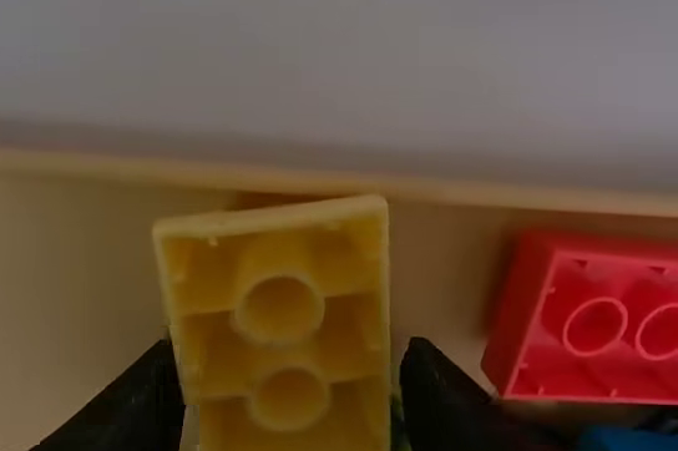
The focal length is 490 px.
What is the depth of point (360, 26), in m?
0.082
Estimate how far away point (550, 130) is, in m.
0.092
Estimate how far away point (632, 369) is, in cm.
9.8
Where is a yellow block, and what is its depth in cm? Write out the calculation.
Location: (282, 261)
Opposite edges: (176, 358), (390, 335)
Size in the image = √((390 − 176)² + (358 − 335)²) = 215 px
Real size ≈ 3.5 cm
Depth = focal length × real size / size in the image = 490 × 3.5 / 215 = 8.0 cm
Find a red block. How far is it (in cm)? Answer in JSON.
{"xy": [597, 324], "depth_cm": 9.2}
